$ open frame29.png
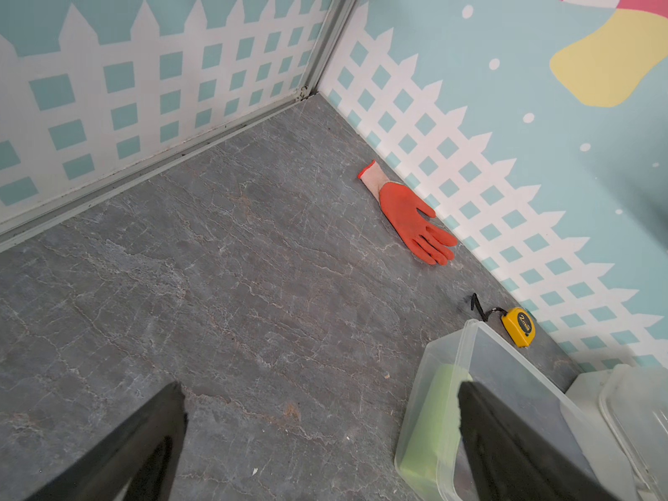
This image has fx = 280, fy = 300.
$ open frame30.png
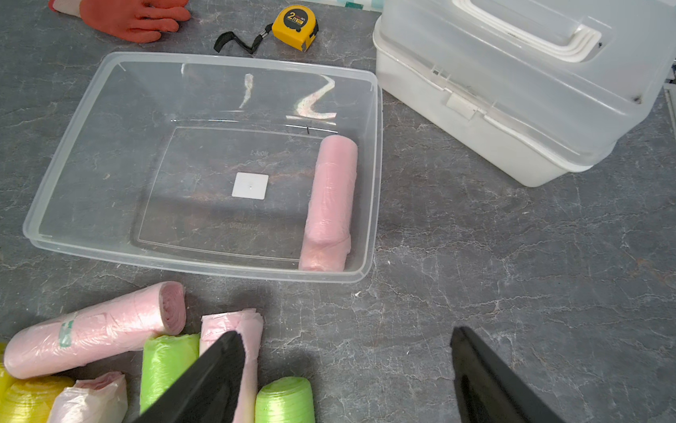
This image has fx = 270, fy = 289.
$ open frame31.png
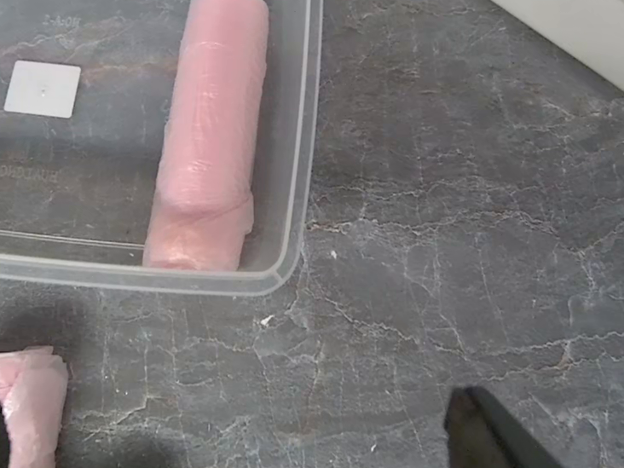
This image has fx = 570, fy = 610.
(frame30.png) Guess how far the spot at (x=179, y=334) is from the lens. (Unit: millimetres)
293 mm
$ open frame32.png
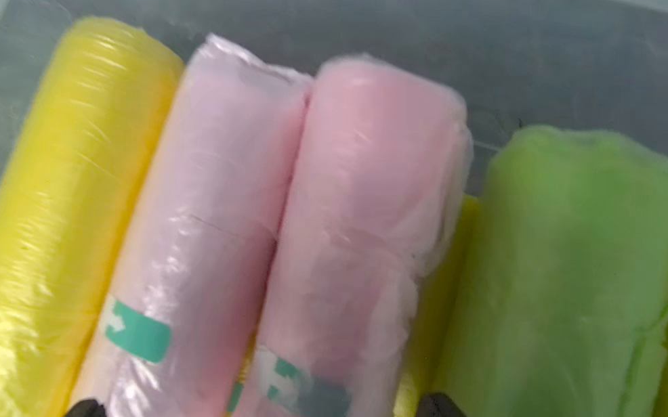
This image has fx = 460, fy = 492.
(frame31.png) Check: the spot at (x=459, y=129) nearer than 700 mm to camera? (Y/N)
Y
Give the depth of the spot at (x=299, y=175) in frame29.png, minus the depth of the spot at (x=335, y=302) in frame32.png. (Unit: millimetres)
332 mm
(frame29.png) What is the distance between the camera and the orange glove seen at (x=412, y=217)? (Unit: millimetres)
528 mm
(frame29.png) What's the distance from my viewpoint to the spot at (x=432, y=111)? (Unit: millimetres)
529 mm
